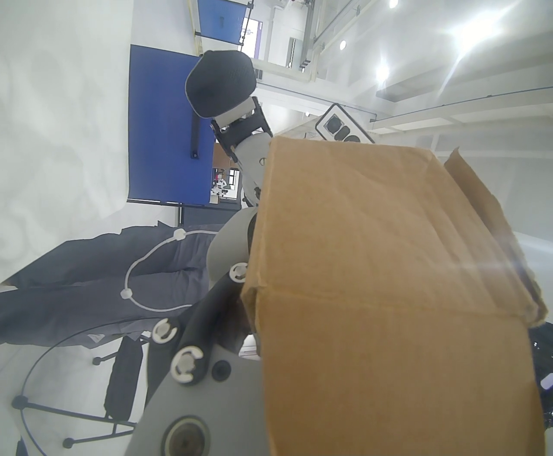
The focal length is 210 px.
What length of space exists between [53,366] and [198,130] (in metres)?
1.548

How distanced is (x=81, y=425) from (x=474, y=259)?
2.073 m

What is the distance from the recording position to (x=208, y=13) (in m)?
3.602

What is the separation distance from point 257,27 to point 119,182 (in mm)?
6492

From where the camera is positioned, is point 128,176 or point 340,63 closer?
point 128,176

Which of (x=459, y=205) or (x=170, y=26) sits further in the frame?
(x=170, y=26)

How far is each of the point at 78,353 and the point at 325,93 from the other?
6894 millimetres

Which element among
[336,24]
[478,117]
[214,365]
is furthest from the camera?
[336,24]

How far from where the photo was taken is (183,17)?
3.207 metres

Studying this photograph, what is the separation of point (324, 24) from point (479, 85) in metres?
3.836

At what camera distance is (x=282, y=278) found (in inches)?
2.42

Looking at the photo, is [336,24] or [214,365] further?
[336,24]

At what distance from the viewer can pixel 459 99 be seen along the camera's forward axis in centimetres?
355.7

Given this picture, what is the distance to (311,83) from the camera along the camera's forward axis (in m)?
5.444

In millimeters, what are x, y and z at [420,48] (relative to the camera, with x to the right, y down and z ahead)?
(2888, -3406, 3590)

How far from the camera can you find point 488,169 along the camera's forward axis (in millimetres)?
3652

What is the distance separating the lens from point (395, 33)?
3834mm

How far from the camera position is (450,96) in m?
3.684

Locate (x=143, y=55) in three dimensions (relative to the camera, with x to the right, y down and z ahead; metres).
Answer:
(-0.314, -0.432, 0.484)

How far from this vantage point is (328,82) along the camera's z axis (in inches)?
215.67

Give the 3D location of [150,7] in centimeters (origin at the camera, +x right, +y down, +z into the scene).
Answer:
(-125.0, -232.6, 196.0)

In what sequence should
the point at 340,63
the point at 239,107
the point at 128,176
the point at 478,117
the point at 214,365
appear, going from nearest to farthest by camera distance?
1. the point at 214,365
2. the point at 239,107
3. the point at 128,176
4. the point at 478,117
5. the point at 340,63

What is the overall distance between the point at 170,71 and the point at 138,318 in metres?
0.674
